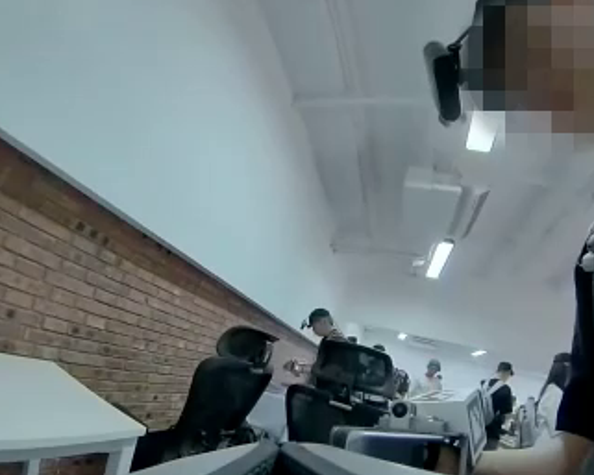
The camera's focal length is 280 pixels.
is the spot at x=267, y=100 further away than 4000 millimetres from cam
no
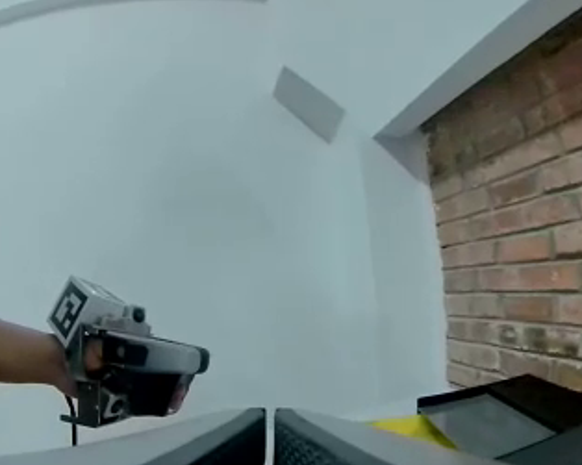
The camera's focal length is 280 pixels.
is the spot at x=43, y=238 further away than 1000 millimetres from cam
no
